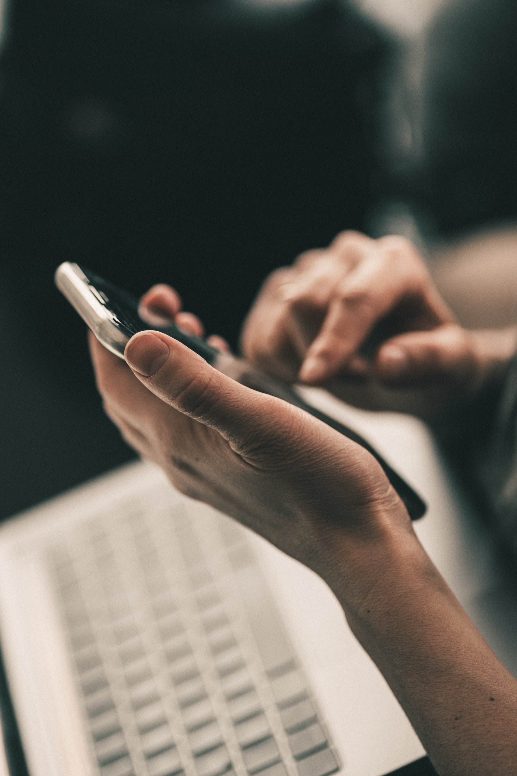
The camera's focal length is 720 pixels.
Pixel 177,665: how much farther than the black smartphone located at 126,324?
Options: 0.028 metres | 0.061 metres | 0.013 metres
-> 0.061 metres
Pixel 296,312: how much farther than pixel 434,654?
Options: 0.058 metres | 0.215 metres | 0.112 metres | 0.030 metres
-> 0.112 metres
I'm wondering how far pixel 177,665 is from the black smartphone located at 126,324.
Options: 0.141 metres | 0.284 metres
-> 0.141 metres
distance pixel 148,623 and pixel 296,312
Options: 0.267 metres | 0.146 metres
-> 0.146 metres
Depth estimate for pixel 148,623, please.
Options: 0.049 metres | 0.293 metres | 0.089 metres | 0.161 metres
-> 0.293 metres
